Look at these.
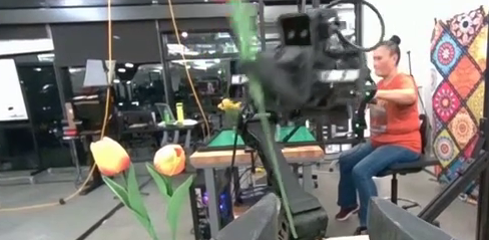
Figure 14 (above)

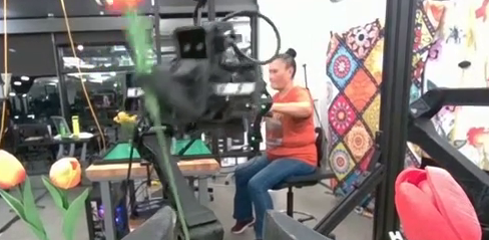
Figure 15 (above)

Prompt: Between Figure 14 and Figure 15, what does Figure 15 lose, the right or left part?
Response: left

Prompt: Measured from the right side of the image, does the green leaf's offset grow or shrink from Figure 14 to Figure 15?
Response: grow

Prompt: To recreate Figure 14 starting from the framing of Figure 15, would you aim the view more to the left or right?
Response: left

